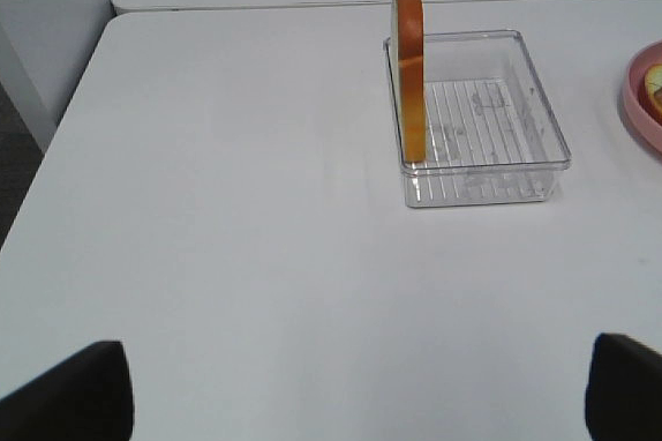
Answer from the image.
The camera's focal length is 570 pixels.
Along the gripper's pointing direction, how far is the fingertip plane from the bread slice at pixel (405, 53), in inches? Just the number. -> 14.0
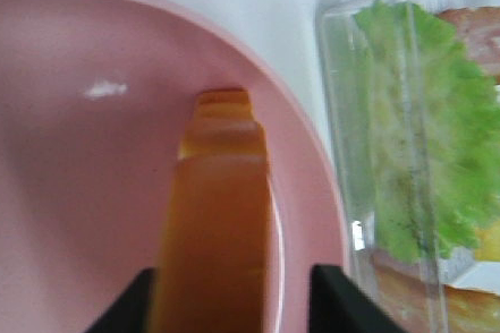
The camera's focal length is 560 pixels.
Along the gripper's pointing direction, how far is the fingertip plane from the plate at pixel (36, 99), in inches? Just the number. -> 2.4
